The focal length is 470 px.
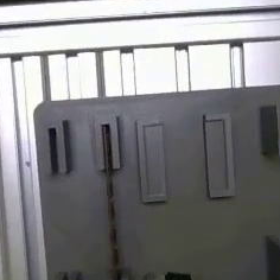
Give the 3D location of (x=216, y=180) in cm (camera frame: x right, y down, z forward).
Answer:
(5.3, 2.9, 32.8)

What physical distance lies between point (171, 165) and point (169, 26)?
9.9cm

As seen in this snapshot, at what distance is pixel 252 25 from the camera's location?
34.2 centimetres

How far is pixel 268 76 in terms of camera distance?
1.123 feet

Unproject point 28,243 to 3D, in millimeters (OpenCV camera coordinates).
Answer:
(-82, 77, 341)

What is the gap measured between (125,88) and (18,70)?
0.257 feet

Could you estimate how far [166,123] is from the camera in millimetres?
331

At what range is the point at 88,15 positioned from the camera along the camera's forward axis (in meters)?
0.34

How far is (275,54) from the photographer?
343mm

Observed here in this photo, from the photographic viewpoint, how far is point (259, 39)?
0.34m

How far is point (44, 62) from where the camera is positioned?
34.1 centimetres

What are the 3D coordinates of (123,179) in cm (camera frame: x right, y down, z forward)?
(-1.2, 2.8, 33.2)

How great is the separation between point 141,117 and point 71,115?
4.9 centimetres

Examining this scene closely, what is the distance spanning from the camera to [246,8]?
0.34m

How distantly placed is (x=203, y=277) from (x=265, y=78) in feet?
0.49

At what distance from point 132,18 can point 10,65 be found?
0.09m

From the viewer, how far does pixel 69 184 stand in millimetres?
332

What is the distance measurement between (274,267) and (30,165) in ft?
0.62
